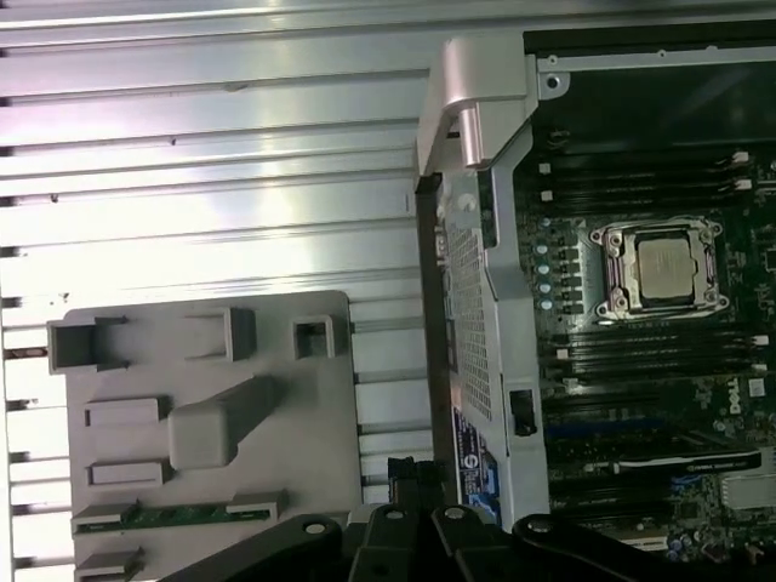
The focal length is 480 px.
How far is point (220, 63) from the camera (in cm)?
37.9
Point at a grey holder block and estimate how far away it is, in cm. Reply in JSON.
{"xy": [209, 429], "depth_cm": 22.5}
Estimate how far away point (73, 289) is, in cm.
37.1
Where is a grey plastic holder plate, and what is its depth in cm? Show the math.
Location: (300, 451)
Edges: (68, 422), (354, 401)
Size in the image = √((354 − 68)² + (422 − 401)²) = 287 px
Actual size ≈ 21.6 cm
Distance from the camera = focal length × actual size / size in the image = 480 × 21.6 / 287 = 36.1 cm
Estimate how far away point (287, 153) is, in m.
0.378
